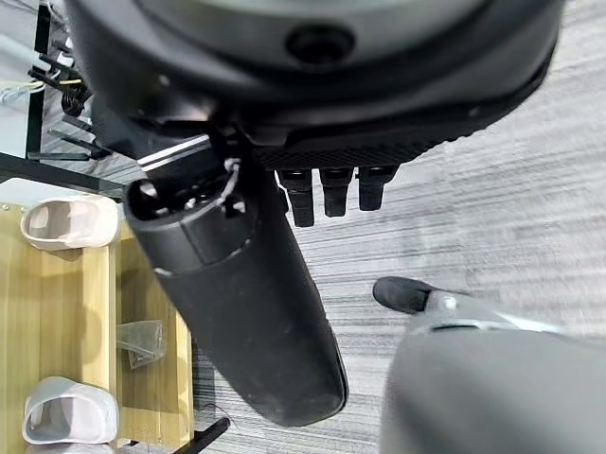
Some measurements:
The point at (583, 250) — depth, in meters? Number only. 0.474
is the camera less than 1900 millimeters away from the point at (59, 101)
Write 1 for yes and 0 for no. 1
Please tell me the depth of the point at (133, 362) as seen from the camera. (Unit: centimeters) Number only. 68.3
